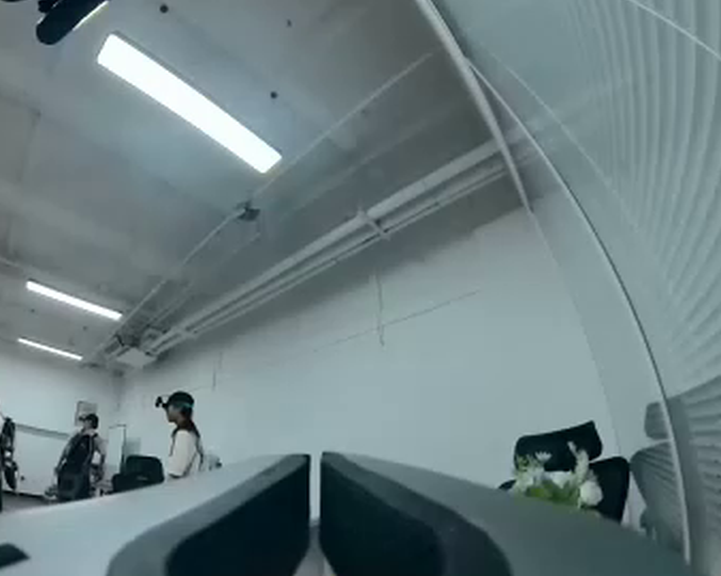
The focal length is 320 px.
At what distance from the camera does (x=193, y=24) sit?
5.293 ft

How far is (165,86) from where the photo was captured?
1.29 metres

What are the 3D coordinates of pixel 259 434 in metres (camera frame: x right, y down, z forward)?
(-0.936, 1.393, 2.780)

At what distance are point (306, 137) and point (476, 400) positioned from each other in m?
2.39

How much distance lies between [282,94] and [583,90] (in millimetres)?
2252

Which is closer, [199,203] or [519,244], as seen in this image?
[519,244]

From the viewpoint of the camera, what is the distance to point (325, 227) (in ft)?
10.92

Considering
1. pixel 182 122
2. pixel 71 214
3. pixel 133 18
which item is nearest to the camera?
pixel 133 18

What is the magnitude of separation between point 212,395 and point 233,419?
57.1 centimetres

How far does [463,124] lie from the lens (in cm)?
245.1

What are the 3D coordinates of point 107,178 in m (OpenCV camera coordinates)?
(-2.386, -1.082, 2.441)

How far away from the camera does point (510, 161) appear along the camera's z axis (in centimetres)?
152.7

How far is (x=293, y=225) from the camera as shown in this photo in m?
3.26

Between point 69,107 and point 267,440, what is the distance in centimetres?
338.1

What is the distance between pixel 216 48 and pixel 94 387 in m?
5.87

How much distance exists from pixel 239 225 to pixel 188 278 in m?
1.22

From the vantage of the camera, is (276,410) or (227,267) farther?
(227,267)

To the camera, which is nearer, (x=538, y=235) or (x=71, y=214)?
(x=538, y=235)

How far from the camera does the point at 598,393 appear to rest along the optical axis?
1509mm

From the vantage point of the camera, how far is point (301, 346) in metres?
2.91

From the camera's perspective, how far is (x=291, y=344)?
3000mm

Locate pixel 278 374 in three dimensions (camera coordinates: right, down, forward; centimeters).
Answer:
(-77.8, 83.3, 294.9)

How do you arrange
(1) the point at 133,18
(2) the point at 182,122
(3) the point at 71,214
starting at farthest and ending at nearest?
(3) the point at 71,214 > (2) the point at 182,122 > (1) the point at 133,18
